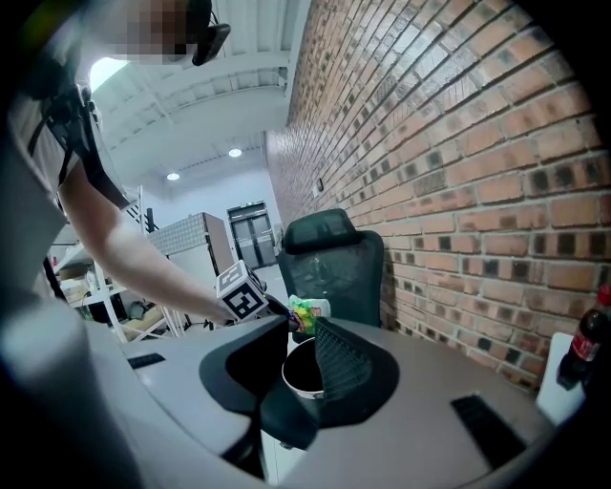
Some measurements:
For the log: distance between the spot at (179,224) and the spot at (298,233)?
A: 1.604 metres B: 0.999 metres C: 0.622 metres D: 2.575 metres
D
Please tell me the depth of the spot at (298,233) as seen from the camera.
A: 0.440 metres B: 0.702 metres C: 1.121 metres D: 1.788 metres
B
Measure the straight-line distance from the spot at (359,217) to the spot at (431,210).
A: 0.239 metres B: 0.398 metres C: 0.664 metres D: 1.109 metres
B
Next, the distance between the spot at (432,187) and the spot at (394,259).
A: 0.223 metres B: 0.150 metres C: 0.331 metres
C
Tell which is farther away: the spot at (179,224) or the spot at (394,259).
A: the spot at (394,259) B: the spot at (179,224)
B
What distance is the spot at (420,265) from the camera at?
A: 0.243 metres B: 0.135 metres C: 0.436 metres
C
